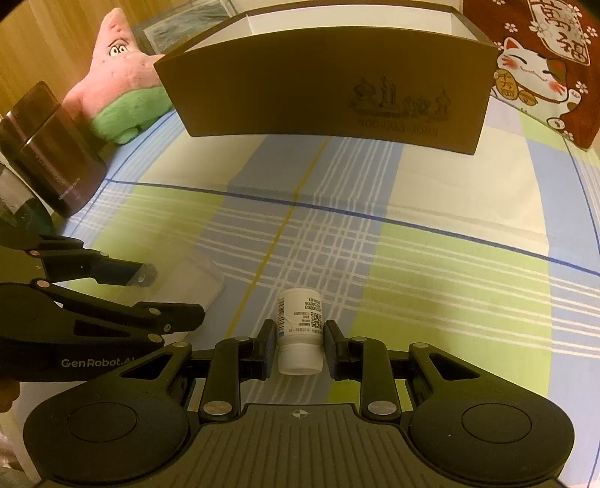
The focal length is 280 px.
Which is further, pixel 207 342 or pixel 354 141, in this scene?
pixel 354 141

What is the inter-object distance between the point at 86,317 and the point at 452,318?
0.664 ft

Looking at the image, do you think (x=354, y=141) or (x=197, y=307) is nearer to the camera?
(x=197, y=307)

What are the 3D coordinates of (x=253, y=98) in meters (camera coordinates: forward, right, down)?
(0.253, -0.048, -0.166)

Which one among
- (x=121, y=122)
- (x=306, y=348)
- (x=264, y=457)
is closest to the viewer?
(x=264, y=457)

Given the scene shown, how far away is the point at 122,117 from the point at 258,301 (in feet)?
1.22

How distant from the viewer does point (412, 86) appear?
0.632ft

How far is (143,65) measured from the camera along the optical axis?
30.4 cm

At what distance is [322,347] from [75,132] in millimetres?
417

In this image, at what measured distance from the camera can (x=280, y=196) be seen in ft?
0.79

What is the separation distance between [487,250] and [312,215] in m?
0.14

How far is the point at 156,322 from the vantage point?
0.436 feet

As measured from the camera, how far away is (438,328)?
160mm

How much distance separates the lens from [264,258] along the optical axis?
212 millimetres

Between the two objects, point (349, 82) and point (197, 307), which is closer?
point (197, 307)

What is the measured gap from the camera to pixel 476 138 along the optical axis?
21.0 centimetres

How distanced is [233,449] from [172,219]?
0.824 feet

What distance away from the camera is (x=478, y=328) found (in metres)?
0.15

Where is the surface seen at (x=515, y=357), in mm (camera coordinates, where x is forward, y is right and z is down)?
(135, 142, 64)

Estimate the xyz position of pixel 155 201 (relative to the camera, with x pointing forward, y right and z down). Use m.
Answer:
(0.277, -0.160, -0.064)

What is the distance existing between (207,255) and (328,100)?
180 mm

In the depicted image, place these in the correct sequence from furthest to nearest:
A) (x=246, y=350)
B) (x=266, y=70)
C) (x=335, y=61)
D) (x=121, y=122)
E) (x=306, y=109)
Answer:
(x=121, y=122), (x=306, y=109), (x=266, y=70), (x=335, y=61), (x=246, y=350)

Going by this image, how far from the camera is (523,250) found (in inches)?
6.73
